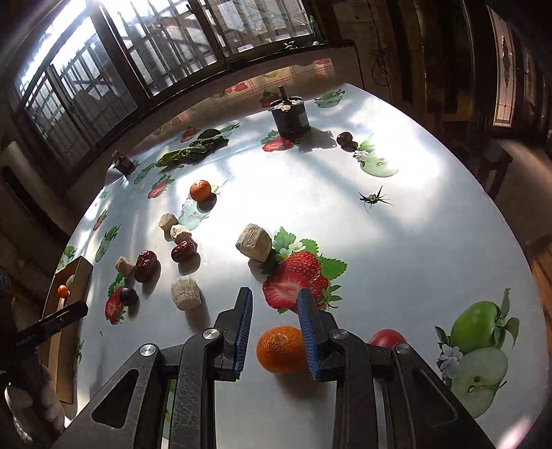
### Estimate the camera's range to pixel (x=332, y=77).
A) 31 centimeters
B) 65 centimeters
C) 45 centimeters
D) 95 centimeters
C

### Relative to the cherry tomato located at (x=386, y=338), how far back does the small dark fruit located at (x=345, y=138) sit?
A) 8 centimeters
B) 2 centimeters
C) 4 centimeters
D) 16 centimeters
D

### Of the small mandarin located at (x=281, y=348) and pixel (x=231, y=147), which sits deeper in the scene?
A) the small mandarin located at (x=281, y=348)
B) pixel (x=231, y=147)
B

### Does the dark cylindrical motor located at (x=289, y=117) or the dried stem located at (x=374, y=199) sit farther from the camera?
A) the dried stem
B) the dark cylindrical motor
B

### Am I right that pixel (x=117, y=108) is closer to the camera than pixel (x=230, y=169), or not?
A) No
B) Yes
A

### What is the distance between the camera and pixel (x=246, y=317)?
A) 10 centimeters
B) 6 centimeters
A

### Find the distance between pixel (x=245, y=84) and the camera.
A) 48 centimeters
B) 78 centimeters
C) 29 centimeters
A

